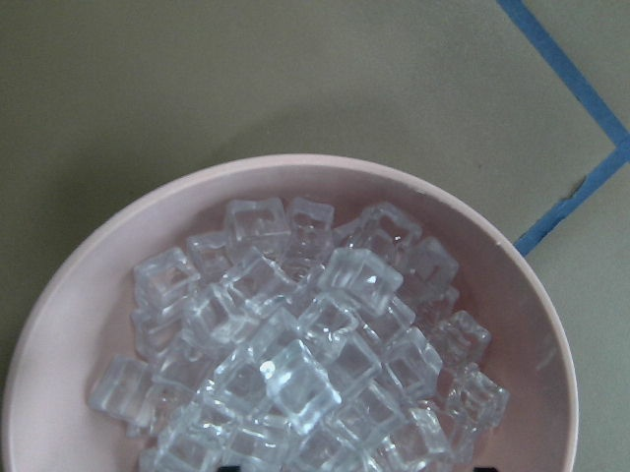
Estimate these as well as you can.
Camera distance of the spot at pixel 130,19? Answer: It's about 23.2cm away.
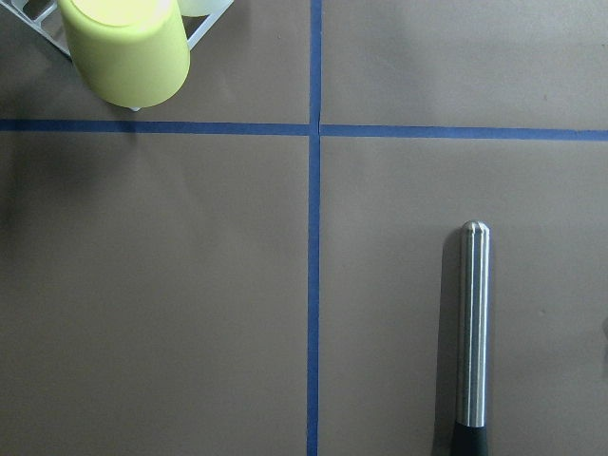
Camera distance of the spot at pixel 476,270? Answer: It's about 37.4cm away.
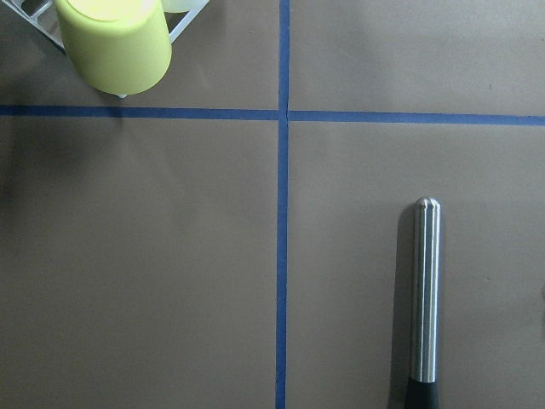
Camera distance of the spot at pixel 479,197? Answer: It's about 39.1cm away.
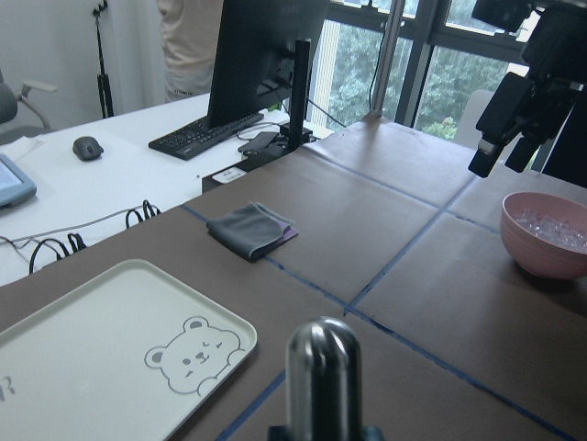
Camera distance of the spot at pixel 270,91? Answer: It's about 123.8cm away.
